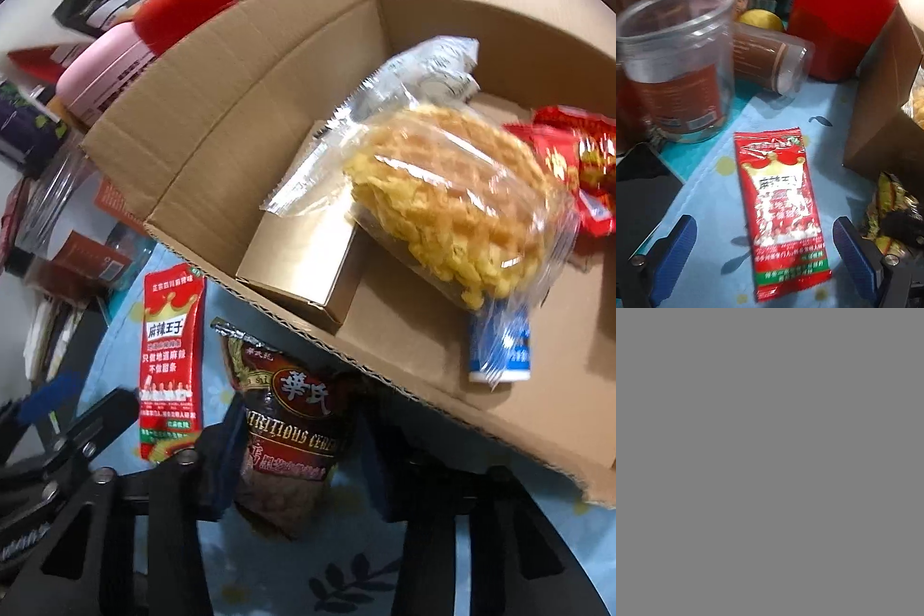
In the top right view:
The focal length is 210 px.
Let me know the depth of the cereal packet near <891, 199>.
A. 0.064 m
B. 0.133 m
B
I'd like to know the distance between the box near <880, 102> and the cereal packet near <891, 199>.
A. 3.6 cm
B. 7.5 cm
B
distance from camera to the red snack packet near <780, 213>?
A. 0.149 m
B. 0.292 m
A
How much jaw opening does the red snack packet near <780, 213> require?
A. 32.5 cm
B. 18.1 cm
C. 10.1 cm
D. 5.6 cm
D
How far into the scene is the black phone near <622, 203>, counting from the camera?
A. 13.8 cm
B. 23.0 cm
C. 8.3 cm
A
